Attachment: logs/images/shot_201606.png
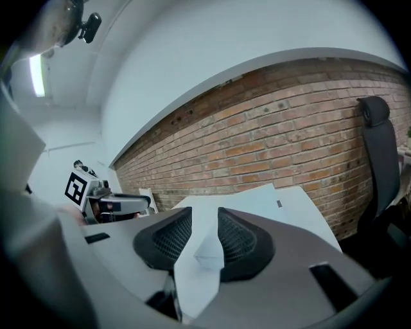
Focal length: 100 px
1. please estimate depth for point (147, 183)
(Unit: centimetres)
About 111.5 centimeters.
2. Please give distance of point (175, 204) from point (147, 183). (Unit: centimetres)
The distance is about 50.3 centimeters.
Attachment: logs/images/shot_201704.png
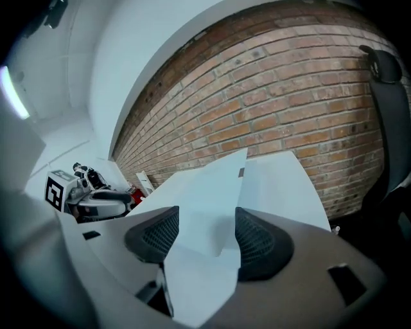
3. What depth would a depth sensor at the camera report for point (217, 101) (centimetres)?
Roughly 41.5 centimeters.
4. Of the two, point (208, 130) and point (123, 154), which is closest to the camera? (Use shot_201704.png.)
Point (208, 130) is closer.
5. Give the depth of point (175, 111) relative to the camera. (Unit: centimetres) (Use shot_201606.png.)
Roughly 69.3 centimeters from the viewpoint.
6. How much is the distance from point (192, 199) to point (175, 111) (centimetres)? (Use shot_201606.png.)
That's roughly 69.9 centimeters.
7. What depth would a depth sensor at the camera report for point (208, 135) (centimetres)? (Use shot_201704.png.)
Its depth is about 52.0 centimeters.
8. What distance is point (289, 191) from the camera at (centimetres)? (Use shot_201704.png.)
19.9 centimeters, roughly.
